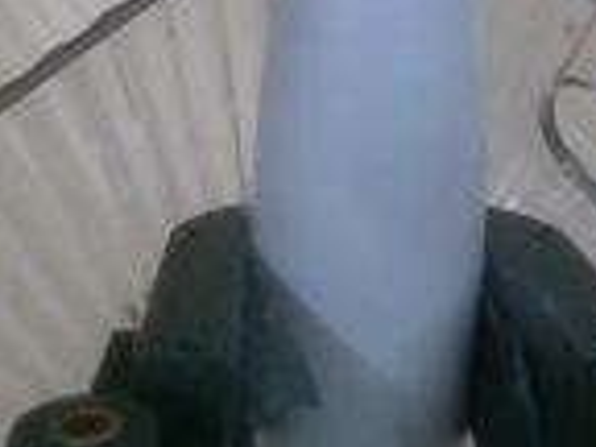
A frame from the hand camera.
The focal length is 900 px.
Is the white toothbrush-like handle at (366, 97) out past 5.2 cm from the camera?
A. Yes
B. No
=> A. Yes
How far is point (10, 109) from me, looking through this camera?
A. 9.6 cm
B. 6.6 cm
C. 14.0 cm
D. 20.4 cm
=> D. 20.4 cm
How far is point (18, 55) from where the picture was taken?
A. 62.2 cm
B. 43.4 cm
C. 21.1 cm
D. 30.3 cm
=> C. 21.1 cm
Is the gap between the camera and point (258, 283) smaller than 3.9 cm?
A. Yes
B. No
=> B. No
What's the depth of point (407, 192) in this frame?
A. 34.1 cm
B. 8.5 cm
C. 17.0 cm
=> B. 8.5 cm
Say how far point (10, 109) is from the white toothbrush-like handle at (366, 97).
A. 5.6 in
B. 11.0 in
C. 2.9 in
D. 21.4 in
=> A. 5.6 in
